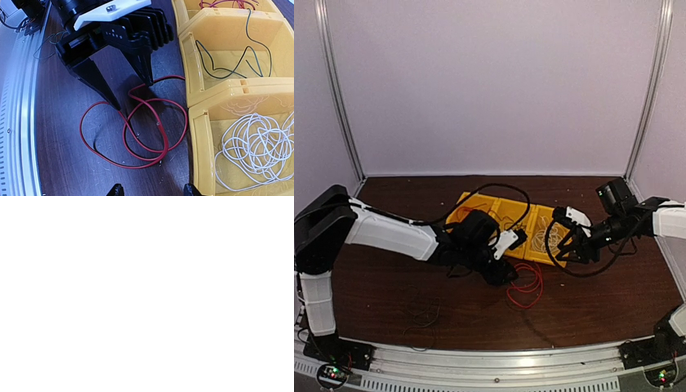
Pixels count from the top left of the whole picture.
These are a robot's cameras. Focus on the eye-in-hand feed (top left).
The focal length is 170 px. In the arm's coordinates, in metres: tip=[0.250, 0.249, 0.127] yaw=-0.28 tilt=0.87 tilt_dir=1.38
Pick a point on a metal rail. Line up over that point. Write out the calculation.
Metal rail: at (14, 109)
Where the gripper would land: (163, 184)
Error right in the image ≈ -0.313 m
Error up in the image ≈ 0.123 m
Image right, in the arm's axes = (cos(yaw), sin(yaw)) = (cos(-0.28), sin(-0.28)) = (0.961, -0.276)
Image up, in the arm's axes = (-sin(yaw), cos(yaw)) = (0.276, 0.961)
Move = error right * image right + error up * image up = -0.313 * (0.961, -0.276) + 0.123 * (0.276, 0.961) = (-0.267, 0.205) m
Target = tip + move = (0.250, 0.249) + (-0.267, 0.205) = (-0.017, 0.454) m
Distance to move = sqrt((-0.267)^2 + 0.205^2) = 0.337 m
Already lined up (within 0.02 m)? 0.337 >= 0.02, so no
